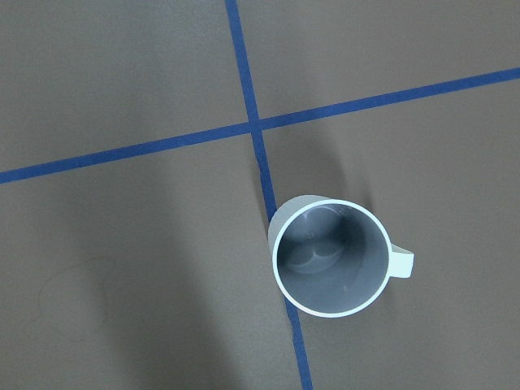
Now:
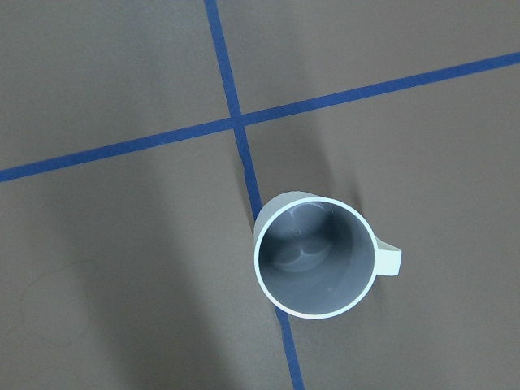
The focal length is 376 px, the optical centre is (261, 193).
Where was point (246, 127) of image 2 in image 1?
[263, 131]
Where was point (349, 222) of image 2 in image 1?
[363, 224]
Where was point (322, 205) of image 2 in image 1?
[334, 208]
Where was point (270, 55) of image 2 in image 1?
[288, 63]
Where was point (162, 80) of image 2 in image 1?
[183, 85]
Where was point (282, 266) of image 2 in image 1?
[295, 267]
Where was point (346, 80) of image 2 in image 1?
[361, 88]
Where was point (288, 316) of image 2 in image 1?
[300, 316]
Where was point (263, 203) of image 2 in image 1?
[278, 206]
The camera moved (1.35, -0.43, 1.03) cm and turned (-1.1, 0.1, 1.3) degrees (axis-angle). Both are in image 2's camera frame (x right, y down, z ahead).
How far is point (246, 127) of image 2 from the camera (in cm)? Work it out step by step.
Match in image 1: (263, 131)
Lens distortion: small
With the camera's turn undone = (263, 131) rotated by (1.1, -0.1, -1.3) degrees = (261, 124)
Disparity in x = 261 - 246 = 15 px
Pixels from centre = 261 - 261 = 0 px
Depth = (focal length * move right - pixels from centre * move ahead) / disparity = (376 * 1.35 - 0 * 1.03) / 15 = (507.6 - 0) / 15 = 507.6 / 15 = 33.8 cm
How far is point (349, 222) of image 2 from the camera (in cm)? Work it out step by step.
Match in image 1: (363, 224)
Lens distortion: small
With the camera's turn undone = (363, 224) rotated by (1.1, -0.1, -1.3) degrees = (363, 214)
Disparity in x = 363 - 349 = 14 px
Pixels from centre = 363 - 261 = 102 px
Depth = (focal length * move right - pixels from centre * move ahead) / disparity = (376 * 1.35 - 102 * 1.03) / 14 = (507.6 - 105.06) / 14 = 402.54 / 14 = 28.8 cm
